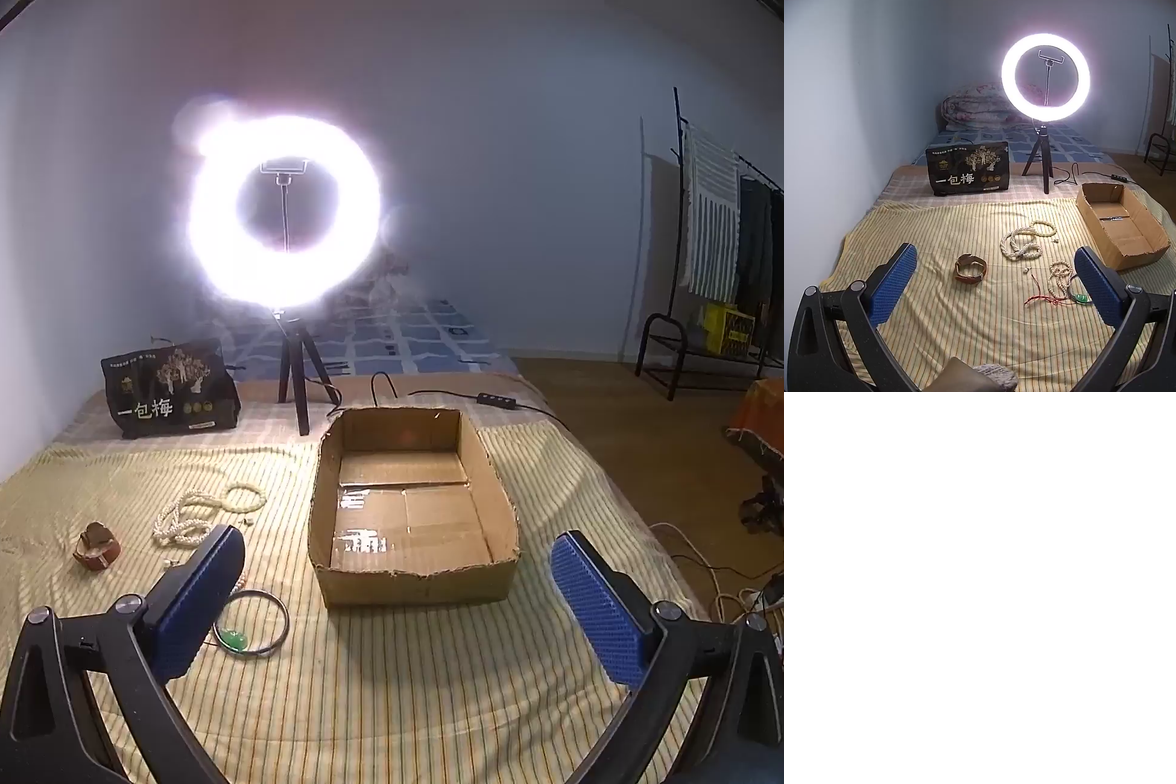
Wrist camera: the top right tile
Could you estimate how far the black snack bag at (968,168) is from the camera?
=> I'd say 54.6 centimeters.
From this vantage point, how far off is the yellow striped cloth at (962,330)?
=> Approximately 25.0 centimeters.
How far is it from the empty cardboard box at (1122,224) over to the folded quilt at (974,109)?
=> Around 110.6 centimeters.
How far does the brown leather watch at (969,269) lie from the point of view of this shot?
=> It's roughly 35.2 centimeters from the lens.
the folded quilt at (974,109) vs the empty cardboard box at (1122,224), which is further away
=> It's the folded quilt.
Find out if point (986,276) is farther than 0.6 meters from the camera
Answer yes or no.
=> No
